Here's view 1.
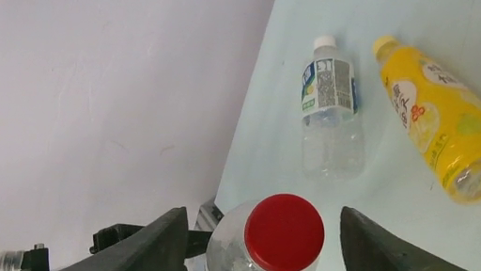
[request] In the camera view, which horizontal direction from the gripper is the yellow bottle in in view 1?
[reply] Right.
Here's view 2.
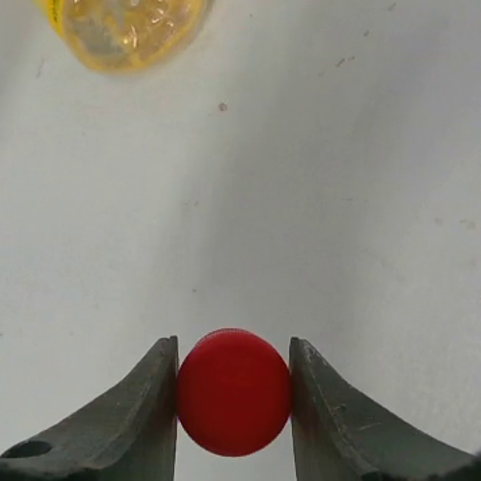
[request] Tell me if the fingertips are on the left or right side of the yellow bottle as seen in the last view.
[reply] Right.
